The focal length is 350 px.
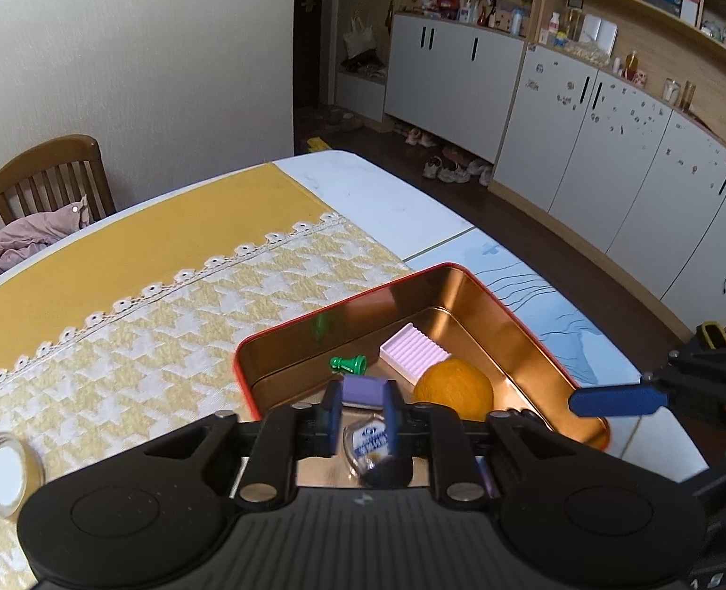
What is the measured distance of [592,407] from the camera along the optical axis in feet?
0.50

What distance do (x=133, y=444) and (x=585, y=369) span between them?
1.285 feet

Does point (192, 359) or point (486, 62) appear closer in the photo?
point (192, 359)

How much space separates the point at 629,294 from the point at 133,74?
2.30 m

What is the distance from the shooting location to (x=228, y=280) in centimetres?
32.2

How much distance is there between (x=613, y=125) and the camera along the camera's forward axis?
1213 millimetres

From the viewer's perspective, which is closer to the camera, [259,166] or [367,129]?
[259,166]

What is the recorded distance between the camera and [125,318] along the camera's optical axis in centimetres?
27.9

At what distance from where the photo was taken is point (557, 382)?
8.30 inches

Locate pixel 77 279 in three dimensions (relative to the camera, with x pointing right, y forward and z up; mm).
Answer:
(-322, 303, 20)

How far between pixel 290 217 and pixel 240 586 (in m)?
0.39

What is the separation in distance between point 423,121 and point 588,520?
2.46 m

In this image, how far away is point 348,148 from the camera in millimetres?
2243

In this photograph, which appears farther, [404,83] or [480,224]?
[404,83]

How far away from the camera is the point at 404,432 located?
9.7cm

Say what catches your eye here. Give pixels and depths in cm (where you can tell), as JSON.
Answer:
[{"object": "small black-and-white capsule", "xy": [372, 446], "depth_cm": 20.2}, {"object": "green chess pawn", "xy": [349, 364], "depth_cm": 24.9}, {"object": "pink ridged tray", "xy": [414, 351], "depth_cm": 26.7}, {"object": "purple block", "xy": [363, 389], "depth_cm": 23.1}, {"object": "round metal lid", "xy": [9, 466]}, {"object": "yellow houndstooth cloth", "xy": [177, 310], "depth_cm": 29.1}]

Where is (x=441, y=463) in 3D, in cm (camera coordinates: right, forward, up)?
(1.7, 6.8, -3.6)

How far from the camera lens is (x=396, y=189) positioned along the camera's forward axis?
46.5cm
